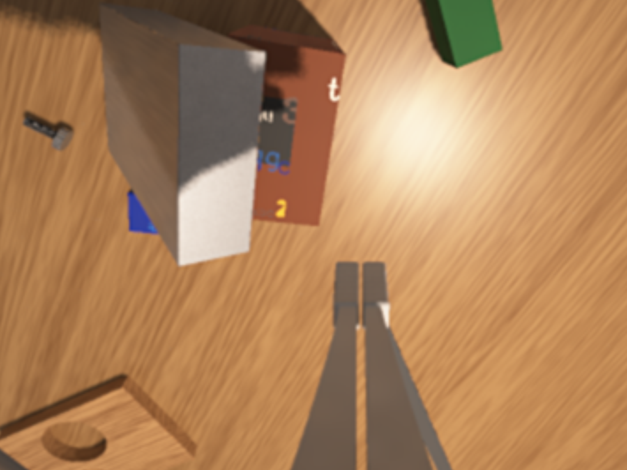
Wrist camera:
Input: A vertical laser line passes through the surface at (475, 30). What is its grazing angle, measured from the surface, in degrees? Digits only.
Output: 90
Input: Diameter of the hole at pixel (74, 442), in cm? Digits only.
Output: 5
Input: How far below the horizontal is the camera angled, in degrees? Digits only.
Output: 60
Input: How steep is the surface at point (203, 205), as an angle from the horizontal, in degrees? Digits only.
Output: 31
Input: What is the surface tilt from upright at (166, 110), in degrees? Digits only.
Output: 31
